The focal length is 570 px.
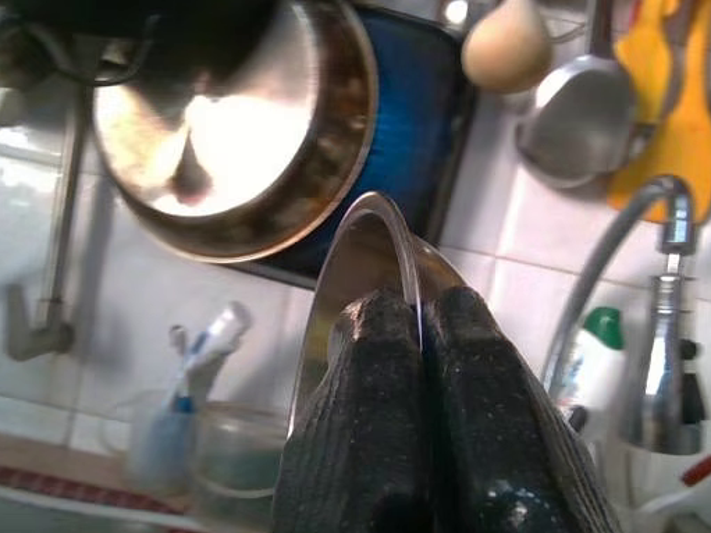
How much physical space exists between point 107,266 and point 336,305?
0.421 meters

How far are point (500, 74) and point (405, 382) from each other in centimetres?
46.7

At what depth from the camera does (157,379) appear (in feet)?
1.832

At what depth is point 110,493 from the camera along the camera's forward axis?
488 mm

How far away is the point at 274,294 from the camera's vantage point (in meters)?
0.558

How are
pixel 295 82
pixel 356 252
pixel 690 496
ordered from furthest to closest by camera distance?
1. pixel 690 496
2. pixel 295 82
3. pixel 356 252

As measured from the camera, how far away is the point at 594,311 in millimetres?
515

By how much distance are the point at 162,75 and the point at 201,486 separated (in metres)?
0.349

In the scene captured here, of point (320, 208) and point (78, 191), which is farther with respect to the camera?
point (78, 191)

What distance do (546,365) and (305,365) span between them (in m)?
0.367

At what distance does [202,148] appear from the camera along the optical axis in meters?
0.480

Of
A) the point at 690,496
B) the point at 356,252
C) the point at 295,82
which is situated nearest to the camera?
the point at 356,252

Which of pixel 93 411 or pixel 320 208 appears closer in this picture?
pixel 320 208

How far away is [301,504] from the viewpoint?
0.187 feet

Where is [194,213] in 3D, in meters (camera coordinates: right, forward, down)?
(-0.139, 0.480, -0.045)

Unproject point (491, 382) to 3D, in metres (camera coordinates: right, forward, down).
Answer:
(0.016, 0.066, 0.014)

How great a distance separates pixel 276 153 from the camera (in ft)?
1.518

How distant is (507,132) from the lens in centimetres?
55.3

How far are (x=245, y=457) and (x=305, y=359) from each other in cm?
25.8

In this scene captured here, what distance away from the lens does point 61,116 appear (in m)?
0.555

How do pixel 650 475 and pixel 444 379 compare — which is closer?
pixel 444 379

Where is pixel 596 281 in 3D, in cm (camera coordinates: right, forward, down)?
(21.6, 49.8, 1.4)

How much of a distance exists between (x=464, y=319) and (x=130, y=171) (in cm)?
47.6
